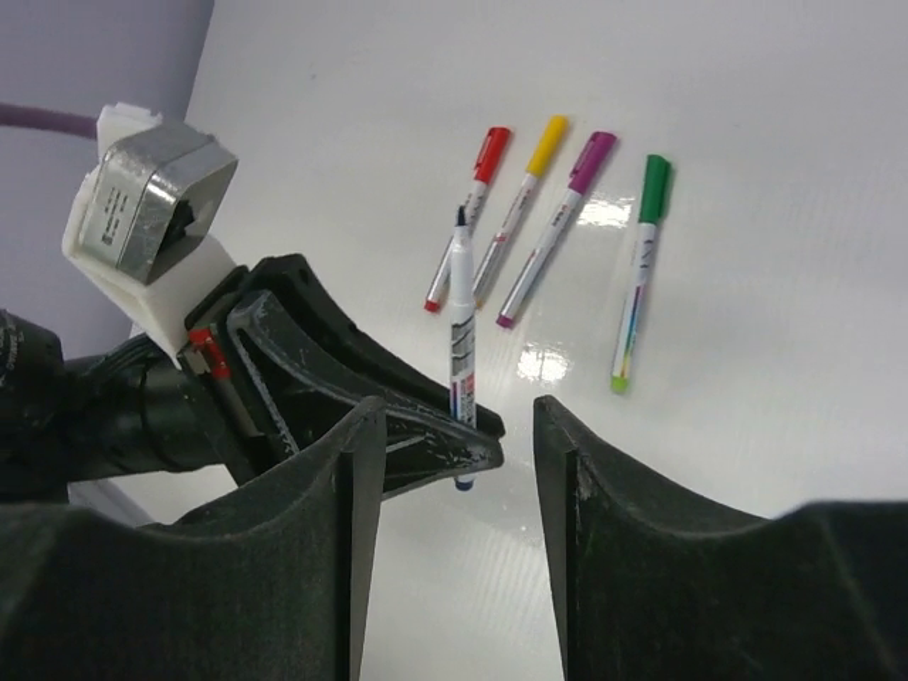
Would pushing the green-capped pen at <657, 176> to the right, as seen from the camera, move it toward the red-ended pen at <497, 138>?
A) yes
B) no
B)

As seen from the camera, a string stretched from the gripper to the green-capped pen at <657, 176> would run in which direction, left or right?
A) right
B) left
A)

